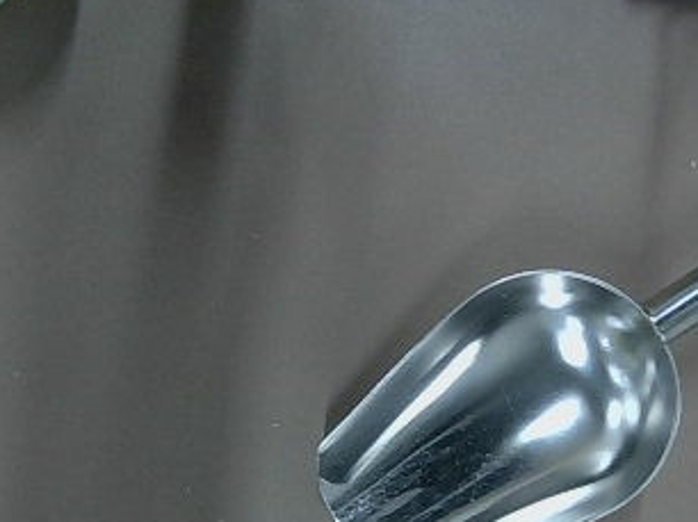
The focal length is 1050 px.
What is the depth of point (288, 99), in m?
0.430
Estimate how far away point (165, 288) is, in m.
0.427
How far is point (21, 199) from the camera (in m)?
0.424
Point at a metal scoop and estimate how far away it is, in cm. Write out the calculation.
Location: (525, 420)
Endpoints: (564, 271), (660, 463)
Span in pixels = √((660 − 564)² + (463 − 271)²) = 215 px
Real span ≈ 8.1 cm
Depth = focal length × real span / span in pixels = 1050 × 8.1 / 215 = 39.6 cm
